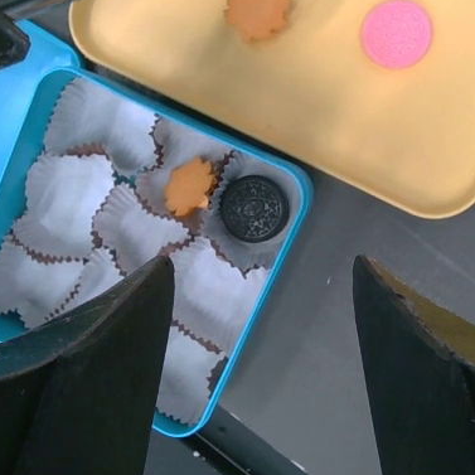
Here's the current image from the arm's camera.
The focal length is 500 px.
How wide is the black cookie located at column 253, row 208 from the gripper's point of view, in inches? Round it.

2 inches

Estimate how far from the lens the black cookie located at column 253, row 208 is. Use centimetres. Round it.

34 centimetres

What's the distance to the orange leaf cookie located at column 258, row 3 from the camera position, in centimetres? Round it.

33 centimetres

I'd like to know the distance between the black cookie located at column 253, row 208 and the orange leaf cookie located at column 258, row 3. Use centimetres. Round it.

14 centimetres

